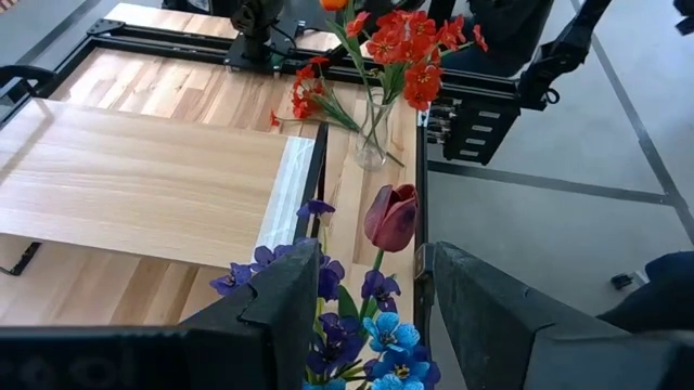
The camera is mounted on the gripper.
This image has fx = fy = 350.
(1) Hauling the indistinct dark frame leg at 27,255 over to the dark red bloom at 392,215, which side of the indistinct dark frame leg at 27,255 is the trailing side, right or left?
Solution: left
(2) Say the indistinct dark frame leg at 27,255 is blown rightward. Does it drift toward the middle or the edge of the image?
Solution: the middle
